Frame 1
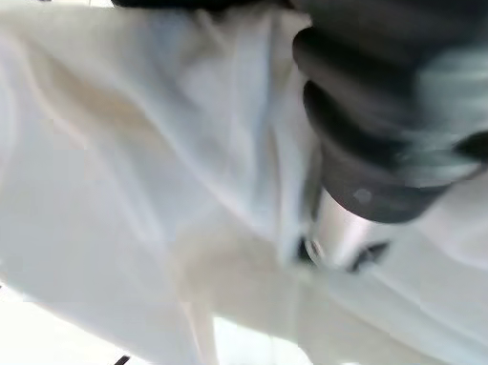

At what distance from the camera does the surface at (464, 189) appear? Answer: 0.072m
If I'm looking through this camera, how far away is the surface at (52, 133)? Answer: 0.101m
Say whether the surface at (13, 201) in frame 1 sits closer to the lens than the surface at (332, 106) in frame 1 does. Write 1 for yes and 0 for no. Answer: 0
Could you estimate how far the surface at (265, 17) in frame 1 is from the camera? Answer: 0.070m
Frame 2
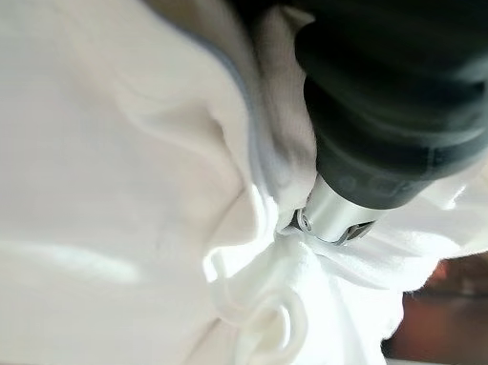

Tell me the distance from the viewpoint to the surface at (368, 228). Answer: 0.098m
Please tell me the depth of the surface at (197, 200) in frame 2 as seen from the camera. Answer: 0.079m
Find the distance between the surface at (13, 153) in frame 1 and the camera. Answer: 0.108m
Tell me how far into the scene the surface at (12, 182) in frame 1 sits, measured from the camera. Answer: 0.110m
